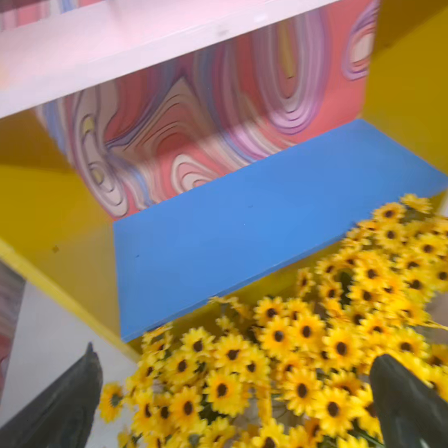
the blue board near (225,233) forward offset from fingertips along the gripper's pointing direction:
11.1 inches
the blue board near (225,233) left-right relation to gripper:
Left
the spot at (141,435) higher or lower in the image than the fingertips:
Lower
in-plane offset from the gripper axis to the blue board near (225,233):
Left 0.5 inches, down 4.6 inches
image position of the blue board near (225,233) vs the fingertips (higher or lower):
Higher
